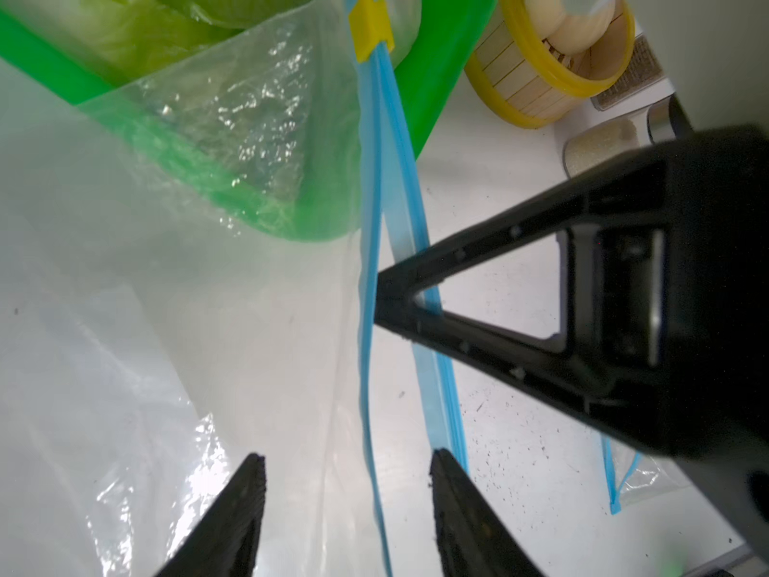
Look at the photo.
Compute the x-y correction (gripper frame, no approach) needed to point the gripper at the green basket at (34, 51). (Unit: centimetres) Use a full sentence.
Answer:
Move the gripper 11.8 centimetres to the left and 10.6 centimetres up.
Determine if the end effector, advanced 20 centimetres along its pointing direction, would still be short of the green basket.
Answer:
nope
